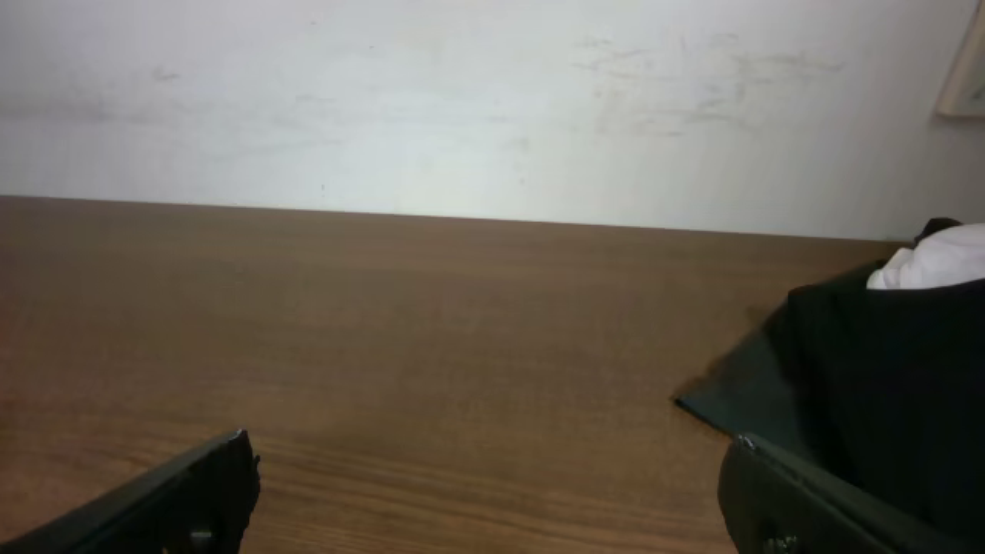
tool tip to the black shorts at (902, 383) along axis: 20.5 cm.
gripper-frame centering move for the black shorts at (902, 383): 28.0 cm to the right, 13.5 cm down.
